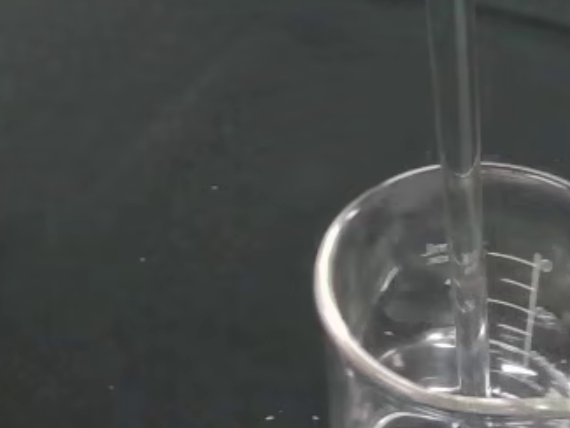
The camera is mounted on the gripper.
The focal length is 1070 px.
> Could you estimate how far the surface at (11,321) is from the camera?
Approx. 13.6 in
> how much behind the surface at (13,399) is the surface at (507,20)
Approx. 4.5 in
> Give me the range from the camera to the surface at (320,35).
Approx. 17.3 in
